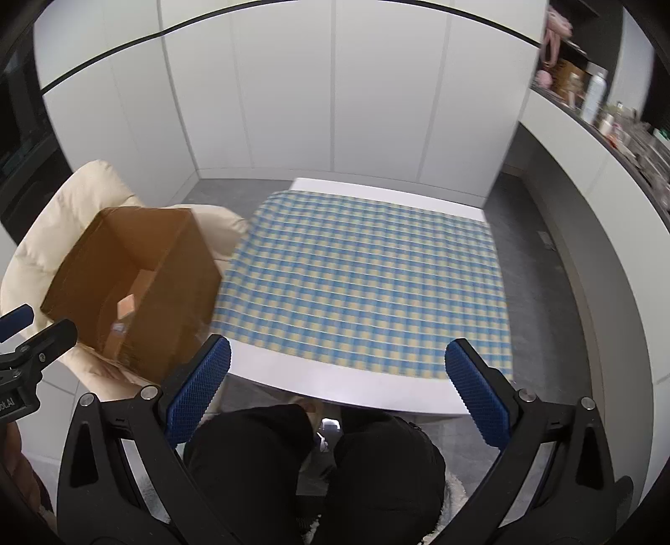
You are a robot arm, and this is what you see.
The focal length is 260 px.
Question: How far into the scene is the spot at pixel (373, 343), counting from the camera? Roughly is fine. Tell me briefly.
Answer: 0.43m from the camera.

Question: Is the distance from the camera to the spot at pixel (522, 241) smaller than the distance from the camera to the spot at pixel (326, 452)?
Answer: no

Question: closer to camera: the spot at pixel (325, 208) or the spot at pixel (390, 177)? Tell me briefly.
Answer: Going with the spot at pixel (325, 208).

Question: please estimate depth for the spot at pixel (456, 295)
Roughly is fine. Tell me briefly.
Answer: 0.49m, roughly.

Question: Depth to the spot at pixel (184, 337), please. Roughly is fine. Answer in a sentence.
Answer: It's 0.38m away.

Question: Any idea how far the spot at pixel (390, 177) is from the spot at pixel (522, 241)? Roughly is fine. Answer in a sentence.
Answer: That's roughly 0.86m.

